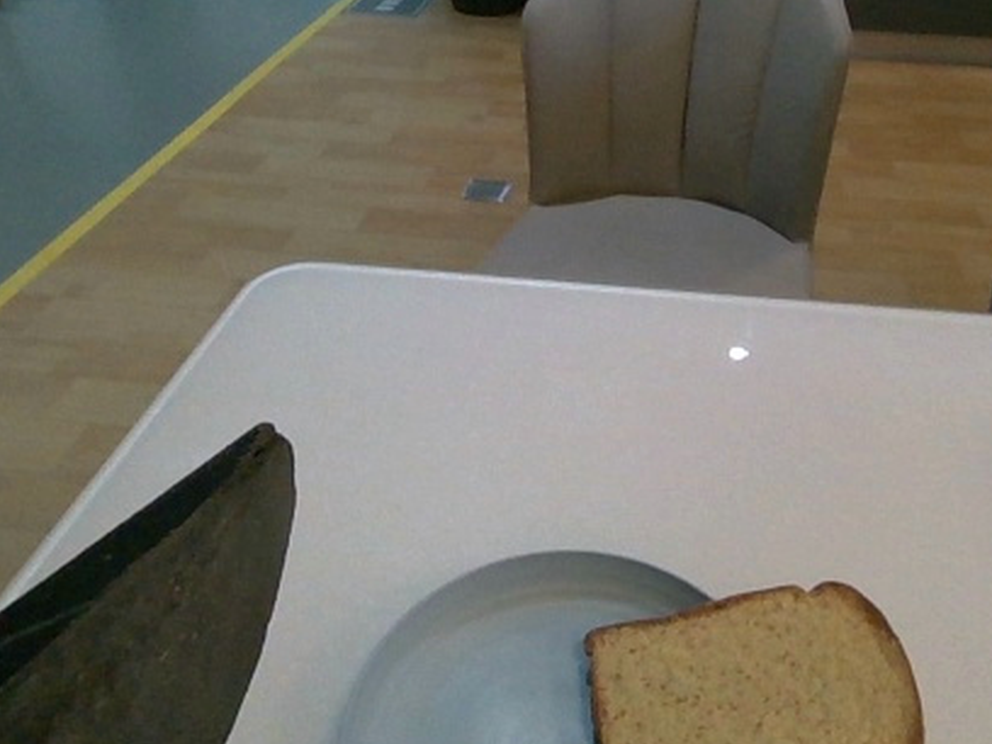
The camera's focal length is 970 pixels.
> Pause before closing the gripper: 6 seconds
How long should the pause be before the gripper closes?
The pause should be 6 seconds.
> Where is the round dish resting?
On the white table
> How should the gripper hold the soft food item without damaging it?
Gently, with a light grip
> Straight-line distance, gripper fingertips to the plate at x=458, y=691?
approx. 0.420 meters
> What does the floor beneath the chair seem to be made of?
Wood or wood-look planks
